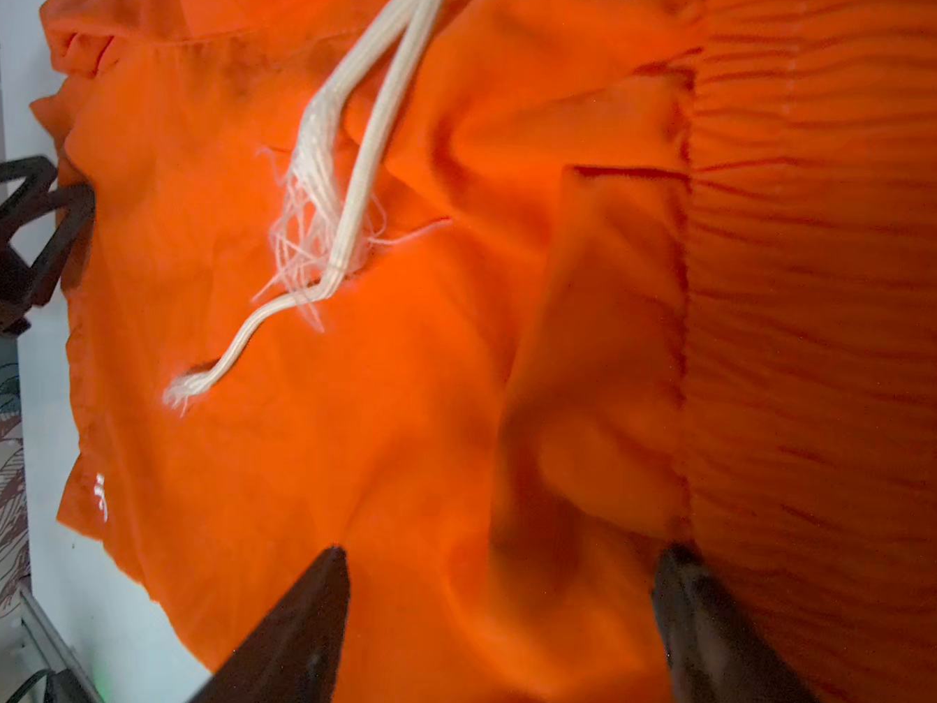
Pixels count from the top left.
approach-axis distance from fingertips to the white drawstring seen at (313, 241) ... 3.2 inches
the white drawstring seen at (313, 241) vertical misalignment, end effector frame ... 1.4 inches up
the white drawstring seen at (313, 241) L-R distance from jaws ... 2.3 inches left
